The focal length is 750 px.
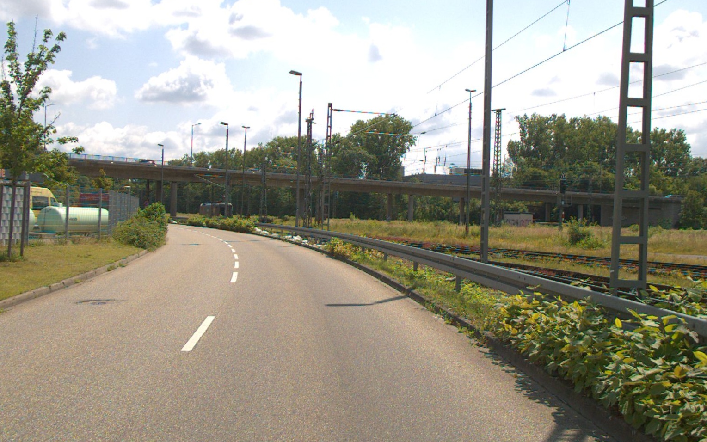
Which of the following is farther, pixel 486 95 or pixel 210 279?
pixel 486 95

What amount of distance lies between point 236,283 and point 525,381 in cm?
1066

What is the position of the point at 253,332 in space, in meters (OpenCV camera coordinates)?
(-1.34, 1.41, 9.90)

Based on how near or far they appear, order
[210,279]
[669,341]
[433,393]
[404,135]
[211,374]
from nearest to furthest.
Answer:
[669,341]
[433,393]
[211,374]
[210,279]
[404,135]

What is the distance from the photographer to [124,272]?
1961 cm

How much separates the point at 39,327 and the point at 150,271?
971cm

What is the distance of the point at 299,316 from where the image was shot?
11559 millimetres

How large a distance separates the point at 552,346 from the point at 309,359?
2.56m

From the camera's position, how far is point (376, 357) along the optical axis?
814cm

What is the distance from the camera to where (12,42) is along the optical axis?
19.5 metres

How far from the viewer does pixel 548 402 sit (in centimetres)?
637

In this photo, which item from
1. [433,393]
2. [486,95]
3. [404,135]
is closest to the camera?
[433,393]

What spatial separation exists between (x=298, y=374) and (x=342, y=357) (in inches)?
40.7

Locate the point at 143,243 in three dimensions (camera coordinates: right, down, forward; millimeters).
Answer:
(-8490, 883, 29913)

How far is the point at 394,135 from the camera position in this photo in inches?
1639

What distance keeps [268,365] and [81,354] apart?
219 cm

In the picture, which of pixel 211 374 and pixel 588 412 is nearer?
pixel 588 412

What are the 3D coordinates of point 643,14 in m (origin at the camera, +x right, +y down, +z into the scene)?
(3.37, -2.28, 8.73)

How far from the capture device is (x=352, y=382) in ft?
22.8

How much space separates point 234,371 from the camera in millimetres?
7421

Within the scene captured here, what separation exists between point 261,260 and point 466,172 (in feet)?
146

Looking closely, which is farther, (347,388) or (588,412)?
(347,388)

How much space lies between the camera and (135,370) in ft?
24.6
